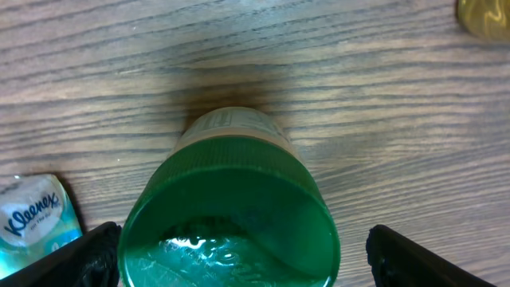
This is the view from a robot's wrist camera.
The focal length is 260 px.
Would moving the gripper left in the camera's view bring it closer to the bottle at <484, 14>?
No
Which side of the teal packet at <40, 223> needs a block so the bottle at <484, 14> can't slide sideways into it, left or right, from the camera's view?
Right
